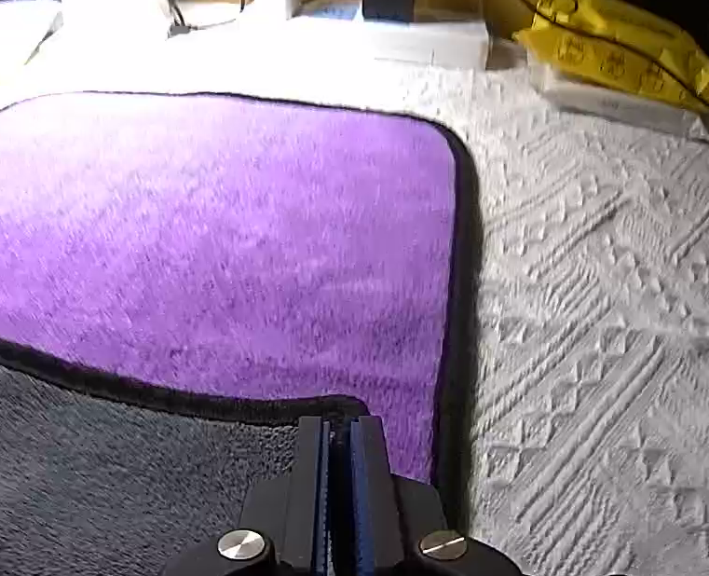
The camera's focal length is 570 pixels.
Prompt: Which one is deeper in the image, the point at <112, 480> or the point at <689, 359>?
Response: the point at <689, 359>

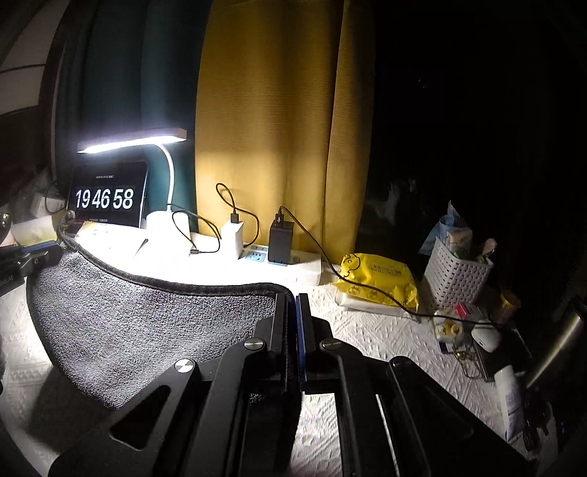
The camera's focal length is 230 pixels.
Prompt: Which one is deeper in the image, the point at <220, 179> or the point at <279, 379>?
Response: the point at <220, 179>

